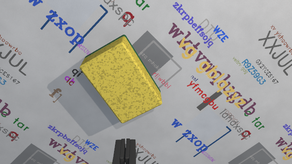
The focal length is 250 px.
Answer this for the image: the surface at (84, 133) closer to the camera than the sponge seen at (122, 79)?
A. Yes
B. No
B
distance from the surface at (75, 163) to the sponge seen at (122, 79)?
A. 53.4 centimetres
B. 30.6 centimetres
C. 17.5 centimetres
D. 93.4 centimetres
C
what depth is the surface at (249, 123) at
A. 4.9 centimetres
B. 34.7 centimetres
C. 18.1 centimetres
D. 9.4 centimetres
B
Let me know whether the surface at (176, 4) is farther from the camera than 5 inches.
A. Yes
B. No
A
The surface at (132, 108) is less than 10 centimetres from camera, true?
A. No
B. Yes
A
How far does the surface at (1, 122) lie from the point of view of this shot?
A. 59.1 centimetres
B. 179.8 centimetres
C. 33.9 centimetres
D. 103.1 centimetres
C
